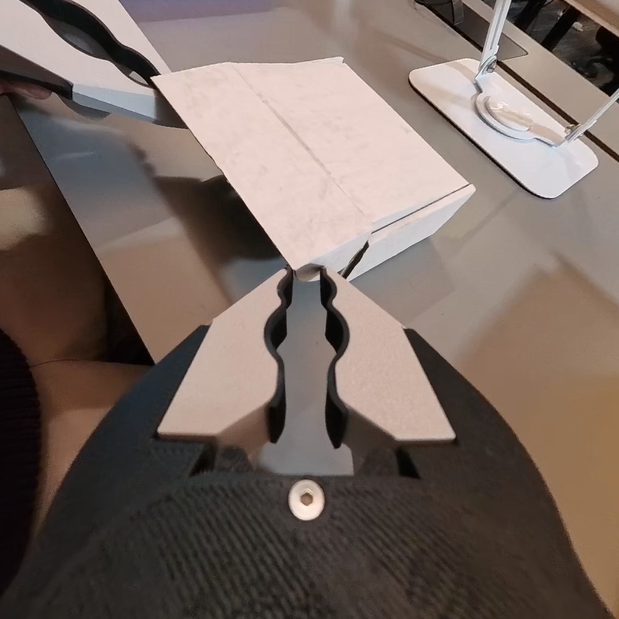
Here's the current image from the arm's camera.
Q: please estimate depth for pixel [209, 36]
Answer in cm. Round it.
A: 29 cm
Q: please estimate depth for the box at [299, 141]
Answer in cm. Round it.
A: 17 cm
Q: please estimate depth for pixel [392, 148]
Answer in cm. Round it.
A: 19 cm
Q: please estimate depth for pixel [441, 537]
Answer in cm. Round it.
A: 5 cm
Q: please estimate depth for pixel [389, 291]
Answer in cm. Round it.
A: 22 cm
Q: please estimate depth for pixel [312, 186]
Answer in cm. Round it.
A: 16 cm
